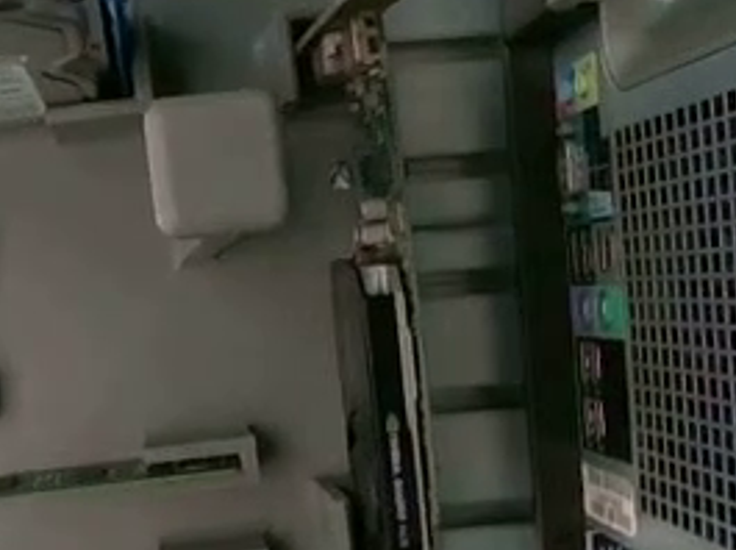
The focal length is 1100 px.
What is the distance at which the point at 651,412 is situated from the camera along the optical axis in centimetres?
32.7

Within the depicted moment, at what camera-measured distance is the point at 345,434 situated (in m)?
0.365

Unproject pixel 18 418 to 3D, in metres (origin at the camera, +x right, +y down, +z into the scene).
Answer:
(-0.115, 0.047, 0.347)

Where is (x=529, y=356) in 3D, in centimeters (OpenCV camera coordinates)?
(5.2, 2.8, 38.0)

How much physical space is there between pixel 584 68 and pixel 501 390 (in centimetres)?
11.1

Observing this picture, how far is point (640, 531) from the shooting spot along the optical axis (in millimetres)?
339

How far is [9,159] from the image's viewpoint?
0.348m

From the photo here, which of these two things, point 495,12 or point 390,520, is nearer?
point 390,520

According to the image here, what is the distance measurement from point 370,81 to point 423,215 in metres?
0.085

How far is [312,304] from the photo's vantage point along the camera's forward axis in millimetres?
365

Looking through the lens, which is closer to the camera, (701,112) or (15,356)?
(701,112)

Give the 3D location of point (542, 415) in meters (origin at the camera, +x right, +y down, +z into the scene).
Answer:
(0.056, 0.047, 0.378)

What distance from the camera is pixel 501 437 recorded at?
1.273 feet

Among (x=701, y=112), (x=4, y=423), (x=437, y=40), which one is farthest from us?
(x=437, y=40)

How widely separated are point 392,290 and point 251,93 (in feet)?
0.286

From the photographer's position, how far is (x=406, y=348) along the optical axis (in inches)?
11.78

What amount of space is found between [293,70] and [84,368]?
4.61 inches

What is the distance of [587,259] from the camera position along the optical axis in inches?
14.25

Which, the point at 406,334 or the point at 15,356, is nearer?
the point at 406,334

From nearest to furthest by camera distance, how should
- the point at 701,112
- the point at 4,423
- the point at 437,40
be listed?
the point at 701,112 < the point at 4,423 < the point at 437,40

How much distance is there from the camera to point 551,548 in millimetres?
377

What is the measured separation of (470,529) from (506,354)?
2.41 inches

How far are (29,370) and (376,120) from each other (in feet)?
0.461
